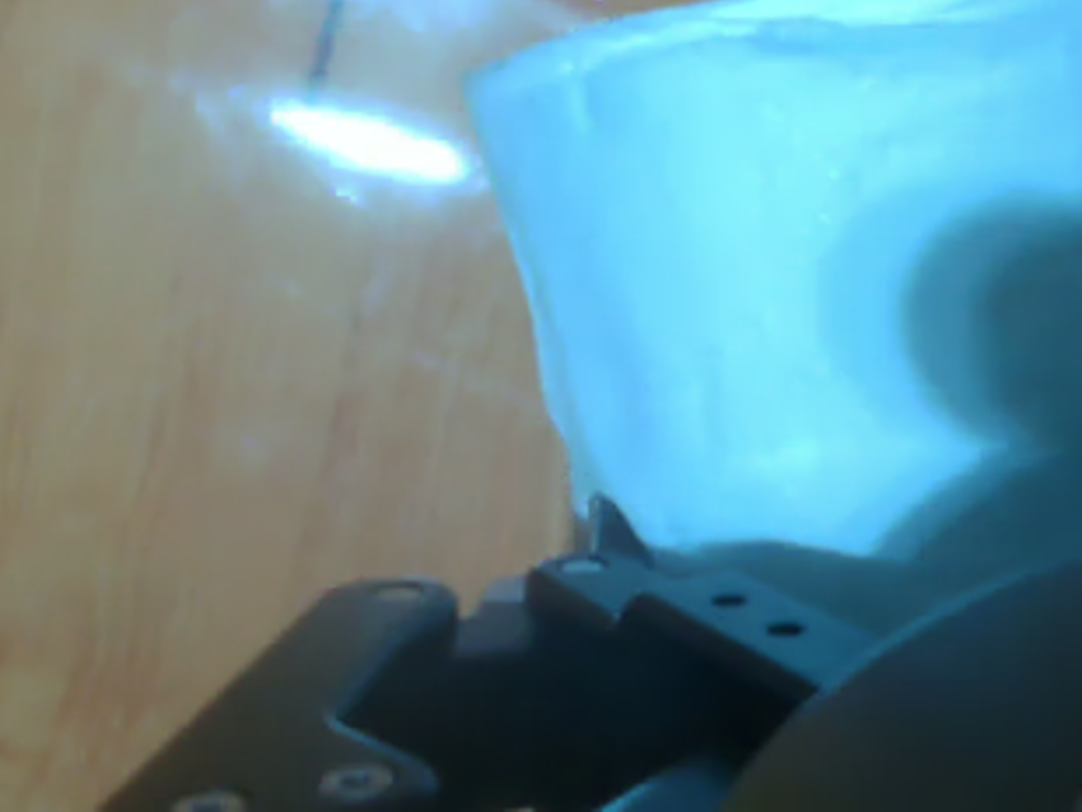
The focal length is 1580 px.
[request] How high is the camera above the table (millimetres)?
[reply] It's 299 mm up.
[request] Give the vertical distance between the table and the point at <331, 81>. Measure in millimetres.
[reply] It's 0 mm up.
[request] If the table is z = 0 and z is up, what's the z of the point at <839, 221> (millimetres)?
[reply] It's 96 mm up.
